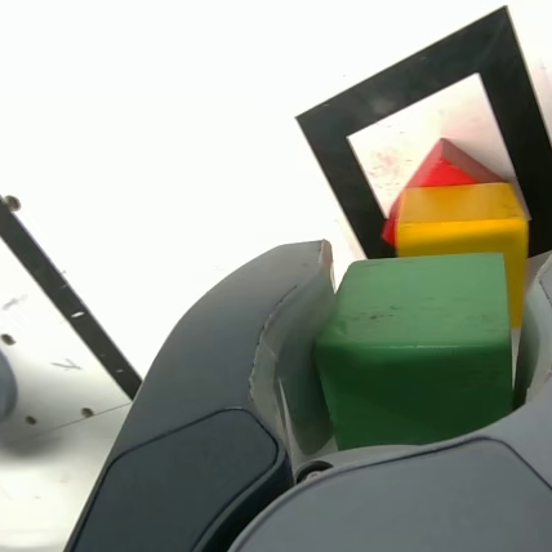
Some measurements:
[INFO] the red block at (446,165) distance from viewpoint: 19 cm
